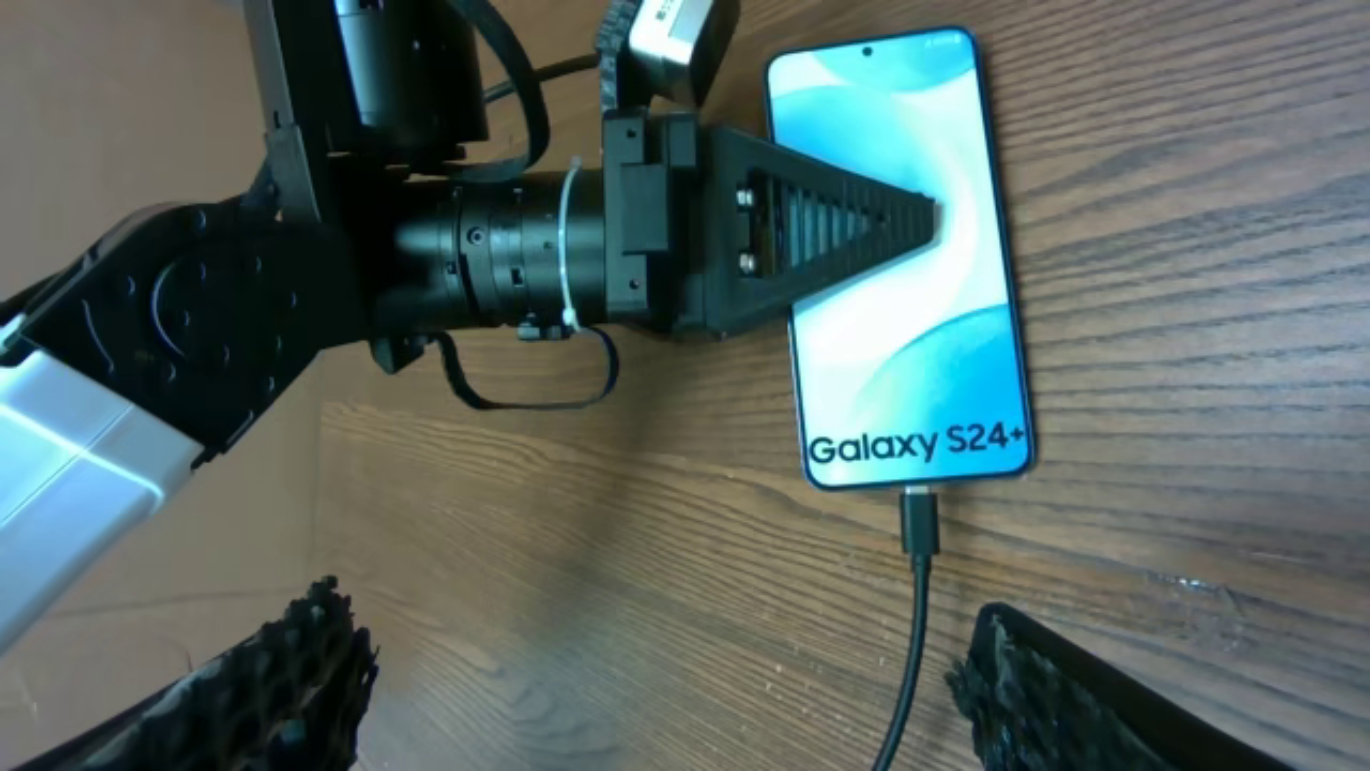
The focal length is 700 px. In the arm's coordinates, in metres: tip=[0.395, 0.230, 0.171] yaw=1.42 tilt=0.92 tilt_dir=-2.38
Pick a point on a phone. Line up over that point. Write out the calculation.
Phone: pixel (906, 339)
Going straight down, the gripper lands at: (1088, 528)
Gap right in the image: about -0.050 m
Gap up in the image: about 0.062 m
Image right, in the arm's axes = (cos(yaw), sin(yaw)) = (cos(1.42), sin(1.42)) = (0.150, 0.989)
Image up, in the arm's axes = (-sin(yaw), cos(yaw)) = (-0.989, 0.150)
Move = gap right * image right + gap up * image up = -0.050 * (0.150, 0.989) + 0.062 * (-0.989, 0.150) = (-0.069, -0.040) m
Target = tip + move = (0.395, 0.230) + (-0.069, -0.040) = (0.326, 0.190) m
Length of the move = sqrt((-0.069)^2 + (-0.040)^2) = 0.080 m
Lined up before moving (within 0.02 m)? 0.080 >= 0.02, so no
